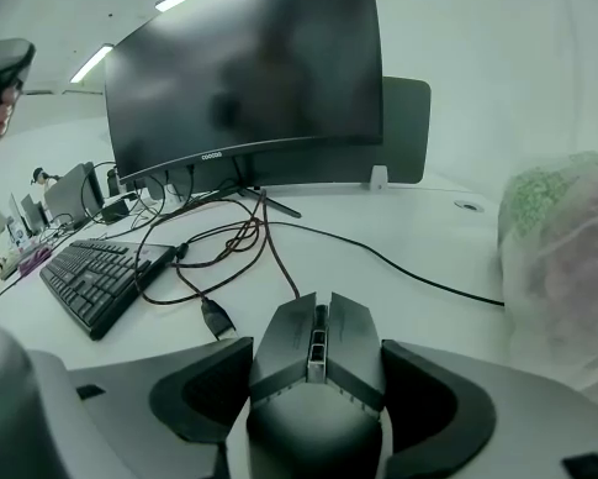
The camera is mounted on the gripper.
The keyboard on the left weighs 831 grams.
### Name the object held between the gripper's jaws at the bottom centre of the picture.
A computer mouse

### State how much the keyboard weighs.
The keyboard weighs 831 grams.

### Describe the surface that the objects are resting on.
A white desktop

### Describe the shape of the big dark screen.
A wide, curved rectangle

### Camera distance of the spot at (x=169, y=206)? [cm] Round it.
I'd say 50 cm.

